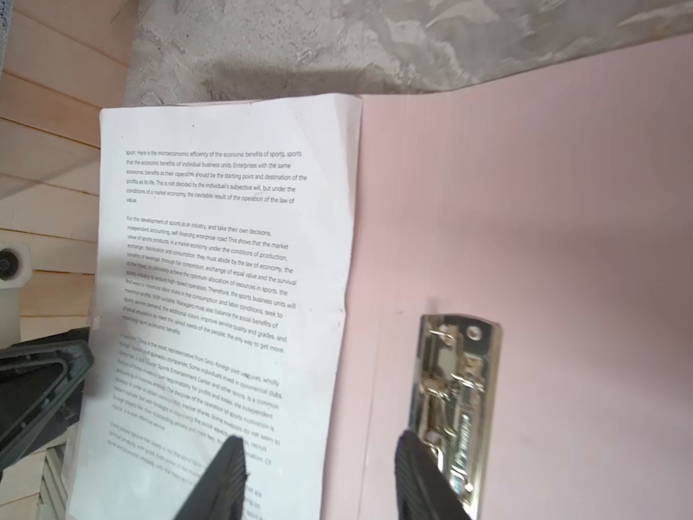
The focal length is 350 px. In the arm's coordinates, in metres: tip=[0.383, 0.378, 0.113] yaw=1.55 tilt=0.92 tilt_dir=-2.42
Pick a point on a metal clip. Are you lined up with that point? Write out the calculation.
Metal clip: at (459, 341)
Where the gripper would land, going straight down: (440, 395)
Offset right in the picture: about 0.010 m
Offset up in the picture: about 0.023 m
Picture right, in the arm's axes = (cos(yaw), sin(yaw)) = (cos(1.55), sin(1.55)) = (0.021, 1.000)
Picture up, in the arm's axes = (-sin(yaw), cos(yaw)) = (-1.000, 0.021)
Move = offset right * picture right + offset up * picture up = 0.010 * (0.021, 1.000) + 0.023 * (-1.000, 0.021) = (-0.023, 0.010) m
Goal = tip + move = (0.383, 0.378) + (-0.023, 0.010) = (0.360, 0.388) m
Distance to move = sqrt((-0.023)^2 + 0.010^2) = 0.025 m
Lined up (within 0.02 m)? 0.025 >= 0.02, so no
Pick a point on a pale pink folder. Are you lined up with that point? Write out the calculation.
Pale pink folder: at (597, 202)
Where the gripper would land, going straight down: (440, 395)
Offset right in the picture: about 0.064 m
Offset up in the picture: about 0.074 m
Picture right, in the arm's axes = (cos(yaw), sin(yaw)) = (cos(1.55), sin(1.55)) = (0.021, 1.000)
Picture up, in the arm's axes = (-sin(yaw), cos(yaw)) = (-1.000, 0.021)
Move = offset right * picture right + offset up * picture up = 0.064 * (0.021, 1.000) + 0.074 * (-1.000, 0.021) = (-0.073, 0.066) m
Goal = tip + move = (0.383, 0.378) + (-0.073, 0.066) = (0.310, 0.444) m
Distance to move = sqrt((-0.073)^2 + 0.066^2) = 0.098 m
Lined up (within 0.02 m)? 0.098 >= 0.02, so no
